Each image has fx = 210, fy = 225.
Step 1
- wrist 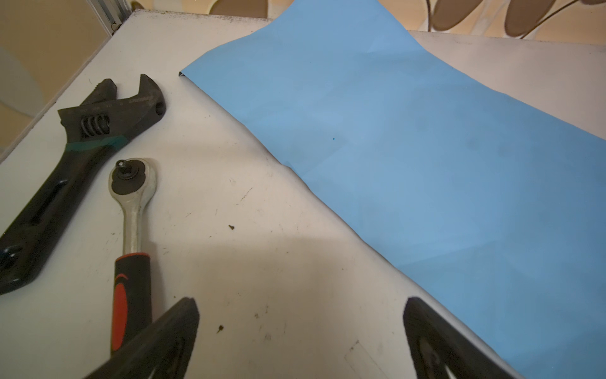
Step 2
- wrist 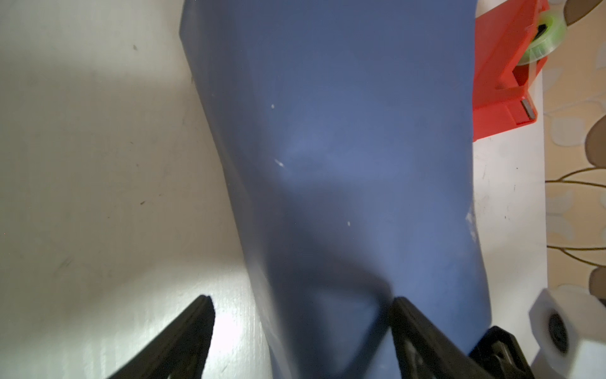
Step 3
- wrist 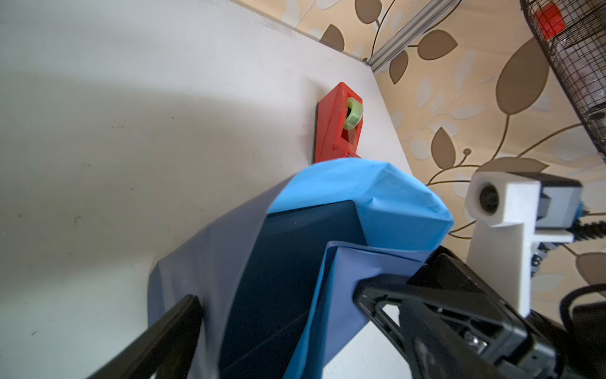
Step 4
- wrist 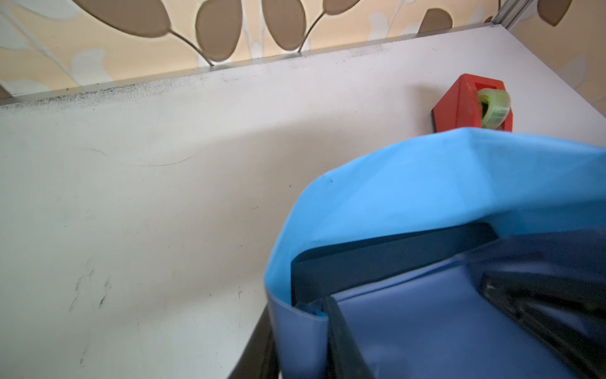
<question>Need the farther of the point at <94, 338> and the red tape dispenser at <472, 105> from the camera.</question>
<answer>the red tape dispenser at <472, 105></answer>
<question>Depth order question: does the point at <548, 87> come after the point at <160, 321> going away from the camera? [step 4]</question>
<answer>yes</answer>
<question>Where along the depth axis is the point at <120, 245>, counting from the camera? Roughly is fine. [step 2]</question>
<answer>around 11 centimeters</answer>
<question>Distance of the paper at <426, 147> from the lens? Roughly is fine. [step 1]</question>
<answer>around 21 centimeters</answer>
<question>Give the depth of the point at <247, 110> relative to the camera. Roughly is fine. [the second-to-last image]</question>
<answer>around 31 centimeters</answer>
